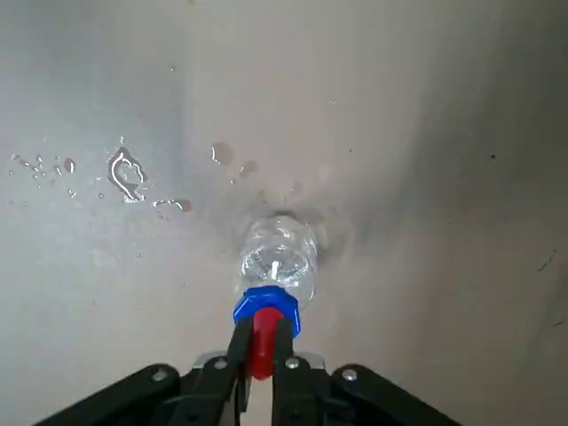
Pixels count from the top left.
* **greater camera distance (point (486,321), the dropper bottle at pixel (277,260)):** point (486,321)
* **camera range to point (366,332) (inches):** 11.7
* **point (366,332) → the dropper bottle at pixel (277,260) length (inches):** 5.3
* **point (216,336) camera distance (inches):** 12.2
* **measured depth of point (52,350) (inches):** 13.0
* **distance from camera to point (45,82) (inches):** 10.1
